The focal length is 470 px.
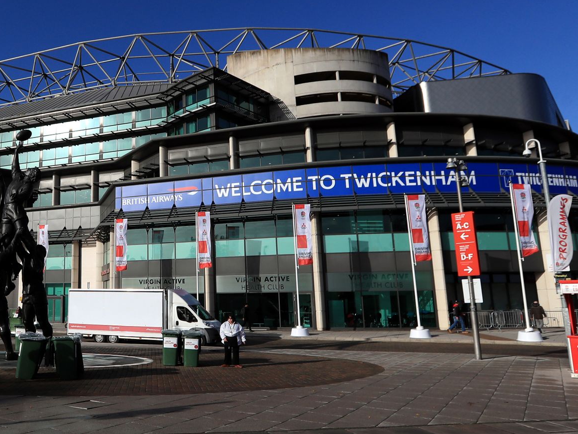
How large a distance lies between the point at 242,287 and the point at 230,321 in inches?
712

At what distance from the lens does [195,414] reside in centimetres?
854

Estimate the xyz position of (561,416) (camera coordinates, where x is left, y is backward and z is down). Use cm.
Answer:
(-514, -846, 375)

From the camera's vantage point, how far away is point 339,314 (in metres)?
32.4

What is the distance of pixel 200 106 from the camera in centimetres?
4325

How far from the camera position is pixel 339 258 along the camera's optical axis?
32542 millimetres

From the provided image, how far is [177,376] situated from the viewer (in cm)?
1321

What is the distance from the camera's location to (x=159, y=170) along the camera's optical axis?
40.9 meters

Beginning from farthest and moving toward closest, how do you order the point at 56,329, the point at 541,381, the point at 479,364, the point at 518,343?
1. the point at 56,329
2. the point at 518,343
3. the point at 479,364
4. the point at 541,381

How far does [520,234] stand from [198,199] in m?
22.8

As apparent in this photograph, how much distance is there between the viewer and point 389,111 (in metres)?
51.5

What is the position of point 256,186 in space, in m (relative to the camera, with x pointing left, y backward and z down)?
(2.37, -34.86, -2.24)

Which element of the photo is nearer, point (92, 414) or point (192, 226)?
point (92, 414)

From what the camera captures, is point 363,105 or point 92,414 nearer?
point 92,414

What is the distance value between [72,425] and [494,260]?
30.1m

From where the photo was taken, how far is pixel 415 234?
93.3 ft

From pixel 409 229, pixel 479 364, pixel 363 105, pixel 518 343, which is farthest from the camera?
pixel 363 105

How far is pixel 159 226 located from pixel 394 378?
90.7 feet

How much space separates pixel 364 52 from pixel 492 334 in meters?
35.2

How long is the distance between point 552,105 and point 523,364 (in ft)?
136

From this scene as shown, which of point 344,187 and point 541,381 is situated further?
point 344,187

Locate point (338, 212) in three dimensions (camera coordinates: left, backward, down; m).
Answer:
(-3.53, -32.94, -0.34)

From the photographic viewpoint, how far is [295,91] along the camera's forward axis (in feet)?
164
